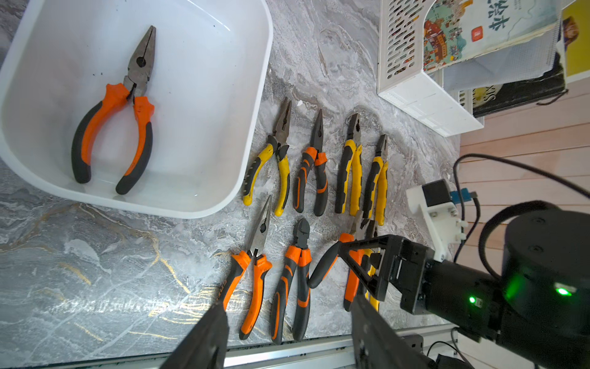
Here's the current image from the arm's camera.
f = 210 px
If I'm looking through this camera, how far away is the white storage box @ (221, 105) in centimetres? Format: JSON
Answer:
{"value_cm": 25.9}
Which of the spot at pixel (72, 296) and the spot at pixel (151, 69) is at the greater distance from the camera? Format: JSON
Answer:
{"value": "spot at pixel (151, 69)"}
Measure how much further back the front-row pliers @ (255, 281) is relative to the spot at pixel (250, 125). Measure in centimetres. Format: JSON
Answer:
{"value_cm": 4.9}
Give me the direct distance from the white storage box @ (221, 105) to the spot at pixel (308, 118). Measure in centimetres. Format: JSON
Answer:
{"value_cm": 13.9}
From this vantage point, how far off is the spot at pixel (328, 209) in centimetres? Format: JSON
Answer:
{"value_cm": 34.7}
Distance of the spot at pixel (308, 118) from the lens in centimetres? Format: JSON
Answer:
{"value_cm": 33.4}
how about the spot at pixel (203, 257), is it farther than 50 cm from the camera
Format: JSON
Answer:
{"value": false}
